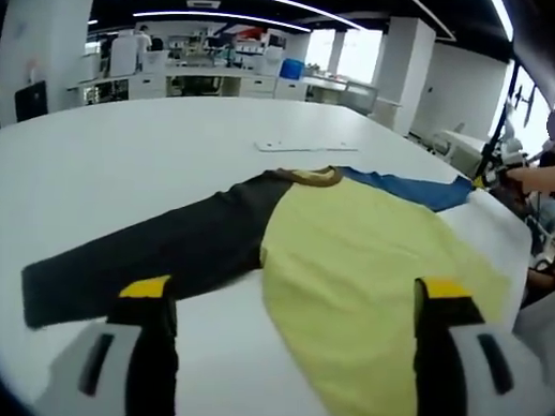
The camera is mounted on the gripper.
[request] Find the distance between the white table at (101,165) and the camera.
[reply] 0.343 m
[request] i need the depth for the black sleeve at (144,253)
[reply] 0.222 m
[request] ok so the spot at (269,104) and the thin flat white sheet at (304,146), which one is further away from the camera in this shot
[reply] the spot at (269,104)
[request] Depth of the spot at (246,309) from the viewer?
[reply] 0.199 m
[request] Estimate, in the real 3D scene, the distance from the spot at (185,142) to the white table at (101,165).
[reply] 0.208 m
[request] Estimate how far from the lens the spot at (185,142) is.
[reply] 0.478 m
